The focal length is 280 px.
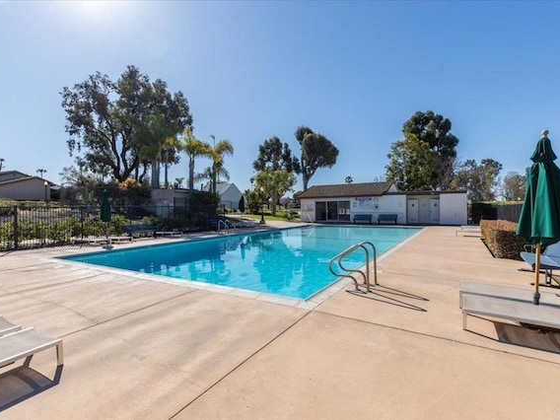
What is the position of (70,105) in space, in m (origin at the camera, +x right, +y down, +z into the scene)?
(-23.71, -11.78, 32.29)

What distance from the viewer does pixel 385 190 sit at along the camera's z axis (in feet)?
86.0

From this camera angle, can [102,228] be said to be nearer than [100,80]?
Yes

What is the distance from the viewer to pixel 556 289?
565 centimetres

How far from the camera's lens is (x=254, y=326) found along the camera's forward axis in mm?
3914

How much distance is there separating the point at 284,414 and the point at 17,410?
87.1 inches

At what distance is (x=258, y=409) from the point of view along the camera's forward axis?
2.30m

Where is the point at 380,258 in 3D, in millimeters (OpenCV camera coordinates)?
(3238, 1578, 8960)

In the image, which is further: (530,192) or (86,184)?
(86,184)

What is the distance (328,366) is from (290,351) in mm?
502

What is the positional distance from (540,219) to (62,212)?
767 inches

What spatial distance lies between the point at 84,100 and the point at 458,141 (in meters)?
47.3

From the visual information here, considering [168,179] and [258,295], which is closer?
[258,295]

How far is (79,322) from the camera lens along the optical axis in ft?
13.8

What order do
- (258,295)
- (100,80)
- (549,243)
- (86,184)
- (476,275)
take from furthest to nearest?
(100,80) → (86,184) → (476,275) → (258,295) → (549,243)

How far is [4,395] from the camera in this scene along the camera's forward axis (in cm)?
257

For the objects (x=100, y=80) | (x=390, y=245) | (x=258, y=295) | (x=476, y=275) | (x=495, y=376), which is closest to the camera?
(x=495, y=376)

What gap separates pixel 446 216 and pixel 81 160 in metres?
40.5

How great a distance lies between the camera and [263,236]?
19.3 metres

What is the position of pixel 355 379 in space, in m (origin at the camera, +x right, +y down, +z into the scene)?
(0.73, 1.62, 2.67)

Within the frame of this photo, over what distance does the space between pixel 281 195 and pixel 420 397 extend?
33.9 m

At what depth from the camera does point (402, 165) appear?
34.2 m

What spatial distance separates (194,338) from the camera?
361cm
